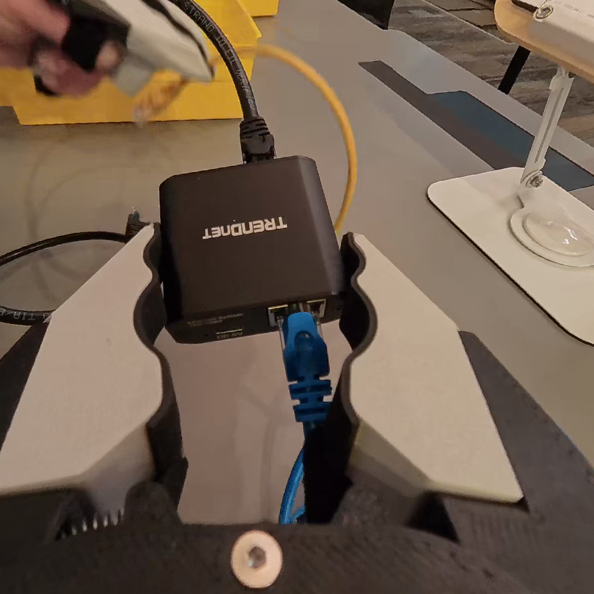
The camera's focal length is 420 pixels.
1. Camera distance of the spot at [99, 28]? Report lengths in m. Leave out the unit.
0.229
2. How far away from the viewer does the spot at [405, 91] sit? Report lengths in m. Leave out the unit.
0.644
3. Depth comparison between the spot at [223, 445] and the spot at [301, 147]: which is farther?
spot at [301, 147]
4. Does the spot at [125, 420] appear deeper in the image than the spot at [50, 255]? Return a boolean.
False
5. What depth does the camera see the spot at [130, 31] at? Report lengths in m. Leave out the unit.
0.227
